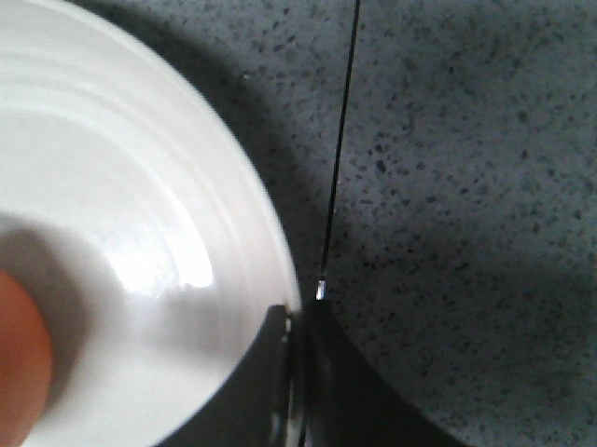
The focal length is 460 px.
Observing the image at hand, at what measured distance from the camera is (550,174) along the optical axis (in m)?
0.140

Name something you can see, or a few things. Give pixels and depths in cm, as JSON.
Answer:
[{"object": "plate", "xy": [121, 233], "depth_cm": 14.2}, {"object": "orange", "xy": [20, 354], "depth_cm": 13.1}]

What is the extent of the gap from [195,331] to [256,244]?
0.118ft

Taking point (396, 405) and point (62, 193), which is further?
point (62, 193)

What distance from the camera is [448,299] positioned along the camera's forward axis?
144 mm

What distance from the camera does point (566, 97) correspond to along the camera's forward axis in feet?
0.453

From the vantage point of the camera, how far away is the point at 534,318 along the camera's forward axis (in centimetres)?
14.3

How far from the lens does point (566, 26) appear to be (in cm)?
13.7

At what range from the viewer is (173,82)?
13.0cm

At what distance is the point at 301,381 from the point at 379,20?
4.16 inches

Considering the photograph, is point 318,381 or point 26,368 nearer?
point 318,381

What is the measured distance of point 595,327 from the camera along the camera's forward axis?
14.2cm

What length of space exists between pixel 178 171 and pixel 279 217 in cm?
3.4

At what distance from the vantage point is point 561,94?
0.453 ft

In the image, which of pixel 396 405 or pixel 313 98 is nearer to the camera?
pixel 396 405

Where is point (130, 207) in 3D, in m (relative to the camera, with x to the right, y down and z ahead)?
(-0.051, -0.002, 0.141)

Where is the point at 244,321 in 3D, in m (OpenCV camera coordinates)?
(-0.015, 0.033, 0.138)

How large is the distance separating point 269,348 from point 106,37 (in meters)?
0.100
